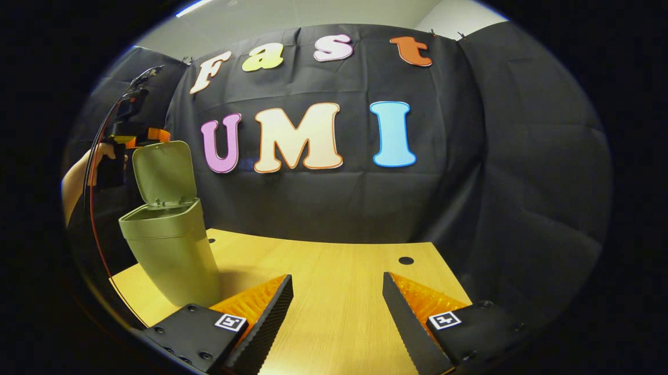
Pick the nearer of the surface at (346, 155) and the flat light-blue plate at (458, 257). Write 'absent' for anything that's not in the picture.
absent
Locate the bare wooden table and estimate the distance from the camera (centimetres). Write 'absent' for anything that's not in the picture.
(338, 269), 60 cm
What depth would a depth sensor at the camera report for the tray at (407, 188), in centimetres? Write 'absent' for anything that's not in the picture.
absent
